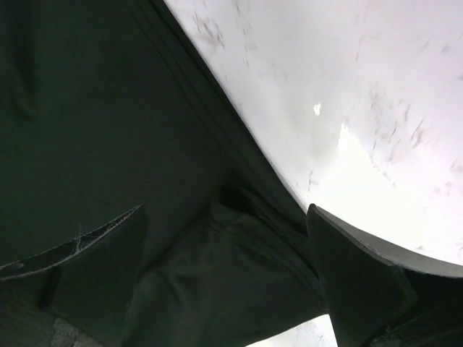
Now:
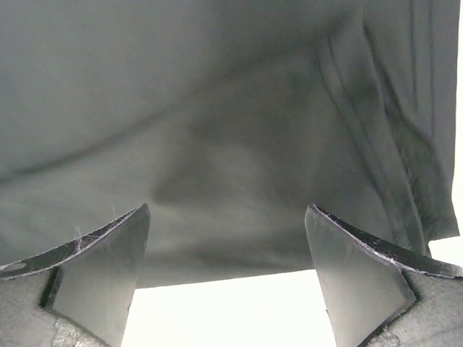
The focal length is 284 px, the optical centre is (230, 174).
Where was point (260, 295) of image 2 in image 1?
out of view
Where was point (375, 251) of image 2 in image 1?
on the gripper
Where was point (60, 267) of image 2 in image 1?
on the gripper
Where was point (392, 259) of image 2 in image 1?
on the gripper
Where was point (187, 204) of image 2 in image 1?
out of view
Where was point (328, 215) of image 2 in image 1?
on the gripper
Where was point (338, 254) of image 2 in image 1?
on the gripper
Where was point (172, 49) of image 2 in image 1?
[170, 289]
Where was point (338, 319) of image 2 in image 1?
on the gripper
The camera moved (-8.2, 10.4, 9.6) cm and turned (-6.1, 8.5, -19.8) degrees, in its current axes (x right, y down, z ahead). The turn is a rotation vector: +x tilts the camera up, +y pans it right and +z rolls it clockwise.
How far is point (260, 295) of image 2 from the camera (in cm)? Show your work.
Same point in image 1: out of view, so can't triangulate
Estimated depth ~ 18.8 cm
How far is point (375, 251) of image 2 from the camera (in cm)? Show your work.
Same point in image 1: it moves with the camera, so can't triangulate
Estimated depth ~ 8.5 cm
